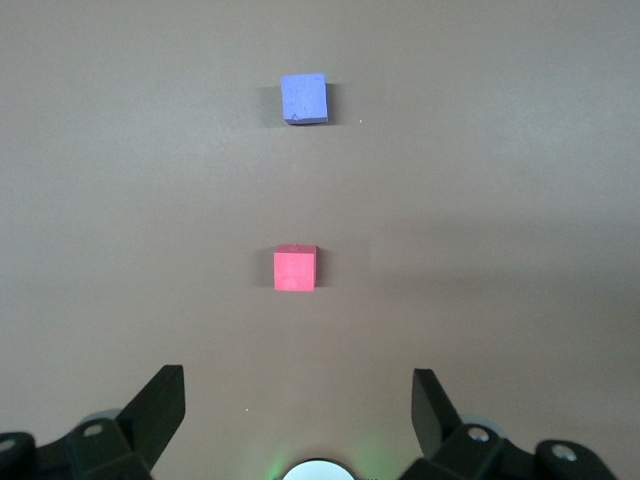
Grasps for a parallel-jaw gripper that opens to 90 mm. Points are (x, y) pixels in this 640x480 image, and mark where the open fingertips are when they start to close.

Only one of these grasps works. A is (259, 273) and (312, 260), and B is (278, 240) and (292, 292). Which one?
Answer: B

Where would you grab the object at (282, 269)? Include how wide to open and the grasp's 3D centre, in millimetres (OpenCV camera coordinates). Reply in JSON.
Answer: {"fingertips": [[270, 266], [322, 267]], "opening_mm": 81, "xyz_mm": [-42, 35, 608]}

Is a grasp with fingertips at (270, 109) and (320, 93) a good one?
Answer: No

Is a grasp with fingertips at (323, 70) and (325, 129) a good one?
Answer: Yes

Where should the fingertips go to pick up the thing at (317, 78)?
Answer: [[278, 103], [333, 99]]

